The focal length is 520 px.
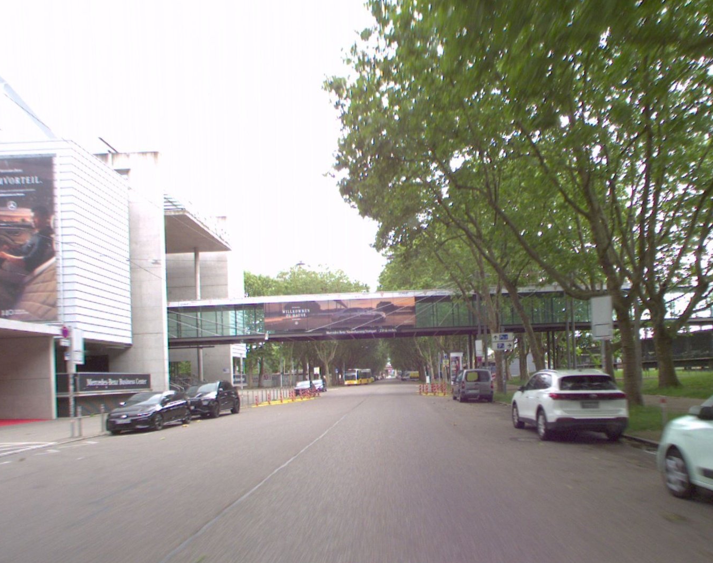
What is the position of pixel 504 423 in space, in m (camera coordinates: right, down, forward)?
(4.58, 4.29, 15.11)

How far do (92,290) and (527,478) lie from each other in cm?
2891

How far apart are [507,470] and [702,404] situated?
3.14 m

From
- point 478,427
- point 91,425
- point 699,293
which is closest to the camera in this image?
point 478,427

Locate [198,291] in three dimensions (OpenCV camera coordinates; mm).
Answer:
(-14138, 1132, 48003)

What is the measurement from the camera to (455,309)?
40.2 meters

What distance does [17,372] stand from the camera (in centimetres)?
2682

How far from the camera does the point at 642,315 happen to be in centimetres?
3061

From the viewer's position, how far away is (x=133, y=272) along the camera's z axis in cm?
3691

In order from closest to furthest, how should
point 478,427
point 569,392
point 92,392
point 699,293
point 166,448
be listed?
point 569,392 < point 166,448 < point 478,427 < point 699,293 < point 92,392

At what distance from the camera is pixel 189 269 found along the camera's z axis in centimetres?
5179

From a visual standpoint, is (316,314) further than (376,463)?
Yes

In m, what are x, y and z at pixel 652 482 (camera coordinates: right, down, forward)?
(4.09, 2.71, 6.51)

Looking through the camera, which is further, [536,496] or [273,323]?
[273,323]

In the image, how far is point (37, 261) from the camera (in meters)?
28.8

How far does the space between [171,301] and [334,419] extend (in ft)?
92.2

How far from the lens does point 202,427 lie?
1851 cm

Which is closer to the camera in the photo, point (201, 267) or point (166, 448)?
point (166, 448)

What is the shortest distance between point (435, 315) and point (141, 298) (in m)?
21.5

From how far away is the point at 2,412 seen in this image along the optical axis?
86.8ft

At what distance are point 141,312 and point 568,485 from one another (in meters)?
34.7

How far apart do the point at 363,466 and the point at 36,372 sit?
80.7 ft

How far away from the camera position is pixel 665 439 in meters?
6.06
